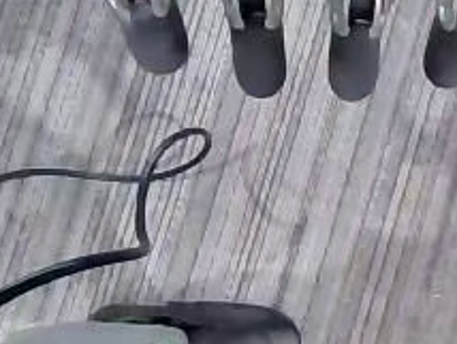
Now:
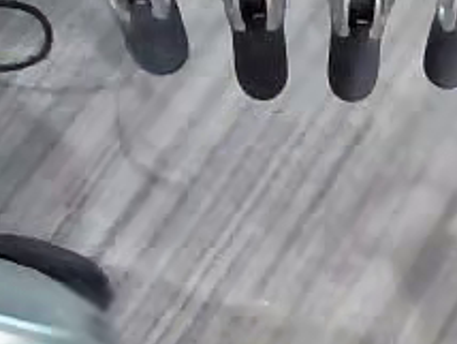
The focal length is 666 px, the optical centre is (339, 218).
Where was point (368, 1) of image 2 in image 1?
on the gripper
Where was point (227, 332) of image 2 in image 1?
[410, 334]
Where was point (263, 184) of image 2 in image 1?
[402, 190]
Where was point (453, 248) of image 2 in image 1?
out of view
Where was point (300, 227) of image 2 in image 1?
[447, 218]
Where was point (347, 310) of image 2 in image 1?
out of view
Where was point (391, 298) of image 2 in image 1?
out of view
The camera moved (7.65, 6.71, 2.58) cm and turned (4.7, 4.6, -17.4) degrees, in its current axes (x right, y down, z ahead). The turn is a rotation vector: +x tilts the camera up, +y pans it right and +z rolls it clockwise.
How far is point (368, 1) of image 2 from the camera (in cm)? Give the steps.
Same point in image 1: it moves with the camera, so can't triangulate
Estimated depth ≈ 15.8 cm
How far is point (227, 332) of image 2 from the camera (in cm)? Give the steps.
Same point in image 1: (410, 334)
Lens distortion: small
With the camera's turn undone = (410, 334) rotated by (-4.7, -4.6, 17.4) degrees = (311, 398)
Parallax in x = 311 − 227 = 84 px
Pixels from centre = 311 − 339 = -28 px
Depth = (focal length × move right − pixels from centre × move ahead) / parallax = (666 × 7.65 − (-28) × 2.58) / 84 = (5094.9 − (-72.24)) / 84 = 5167.14 / 84 = 61.5 cm
